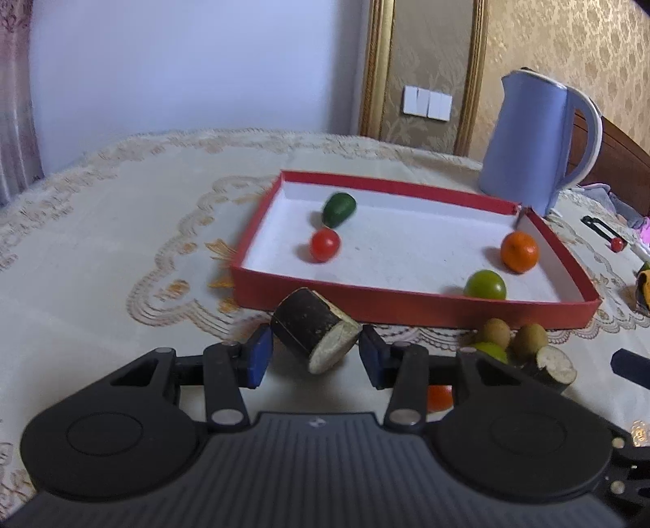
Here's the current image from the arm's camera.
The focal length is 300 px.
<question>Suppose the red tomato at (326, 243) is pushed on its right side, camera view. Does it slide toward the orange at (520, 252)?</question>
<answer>no</answer>
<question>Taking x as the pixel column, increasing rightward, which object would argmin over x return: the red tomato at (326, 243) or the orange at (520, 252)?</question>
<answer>the red tomato</answer>
